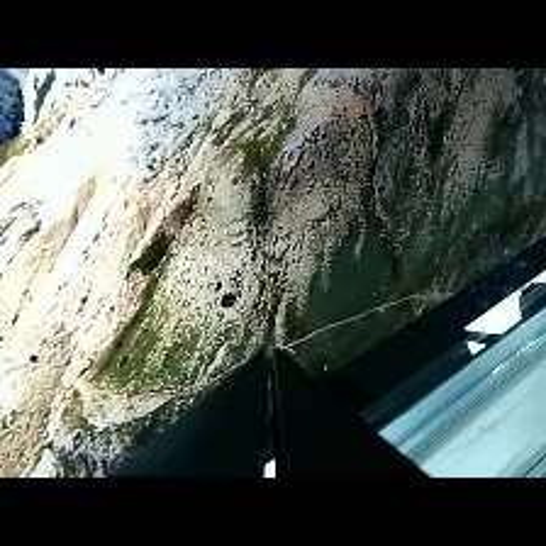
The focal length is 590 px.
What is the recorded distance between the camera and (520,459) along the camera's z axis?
54.9 cm

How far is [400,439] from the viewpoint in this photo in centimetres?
47.3

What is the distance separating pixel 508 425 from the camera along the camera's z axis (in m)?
0.543

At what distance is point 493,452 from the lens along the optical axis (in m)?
0.534

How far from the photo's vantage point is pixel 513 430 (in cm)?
54.6

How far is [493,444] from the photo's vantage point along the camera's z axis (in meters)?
0.534

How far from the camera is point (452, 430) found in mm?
503

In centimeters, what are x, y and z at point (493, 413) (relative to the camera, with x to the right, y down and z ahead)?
(21.8, 11.9, 53.4)

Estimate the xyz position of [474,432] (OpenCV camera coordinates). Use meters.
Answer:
(0.196, 0.134, 0.522)

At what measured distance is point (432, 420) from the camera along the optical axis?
1.604 feet

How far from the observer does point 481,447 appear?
526mm

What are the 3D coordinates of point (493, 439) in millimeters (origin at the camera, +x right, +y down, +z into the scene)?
(218, 144, 534)
